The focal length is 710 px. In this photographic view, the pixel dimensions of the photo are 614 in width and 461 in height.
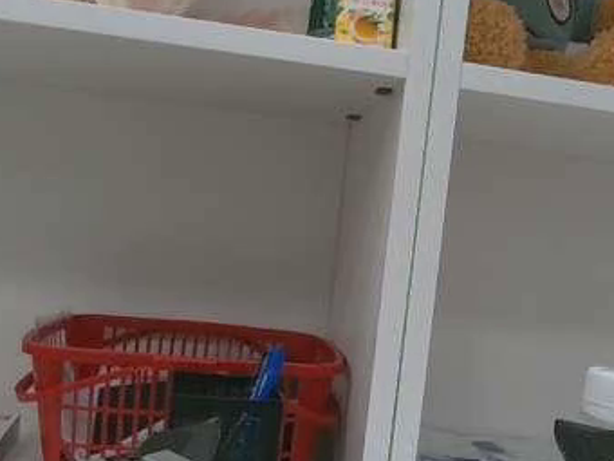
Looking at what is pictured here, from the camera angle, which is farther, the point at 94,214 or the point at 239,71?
the point at 94,214

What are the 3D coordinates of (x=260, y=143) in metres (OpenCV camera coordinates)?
(-0.044, -0.083, 0.698)

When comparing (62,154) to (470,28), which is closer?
(470,28)

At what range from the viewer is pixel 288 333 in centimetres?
69.1

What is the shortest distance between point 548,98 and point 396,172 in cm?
12.0

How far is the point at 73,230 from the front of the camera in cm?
68.4

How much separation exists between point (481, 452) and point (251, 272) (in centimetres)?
27.6

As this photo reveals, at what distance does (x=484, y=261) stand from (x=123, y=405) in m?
0.392

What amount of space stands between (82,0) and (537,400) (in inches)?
22.72

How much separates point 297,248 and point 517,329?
249mm

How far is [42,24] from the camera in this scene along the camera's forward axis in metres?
0.453

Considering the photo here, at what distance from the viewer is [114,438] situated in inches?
20.79

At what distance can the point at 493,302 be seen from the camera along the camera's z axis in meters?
0.729

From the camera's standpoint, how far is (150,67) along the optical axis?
544mm

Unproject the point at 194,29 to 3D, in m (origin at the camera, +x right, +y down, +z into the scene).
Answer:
(-0.071, -0.127, 0.462)

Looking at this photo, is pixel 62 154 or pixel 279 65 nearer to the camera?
pixel 279 65

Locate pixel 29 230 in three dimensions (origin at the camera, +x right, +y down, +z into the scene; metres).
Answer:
(-0.259, 0.001, 0.680)

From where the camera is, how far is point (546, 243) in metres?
0.732

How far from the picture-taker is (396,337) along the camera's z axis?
48.0 cm

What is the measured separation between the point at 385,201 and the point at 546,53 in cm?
24.1

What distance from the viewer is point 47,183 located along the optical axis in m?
0.681
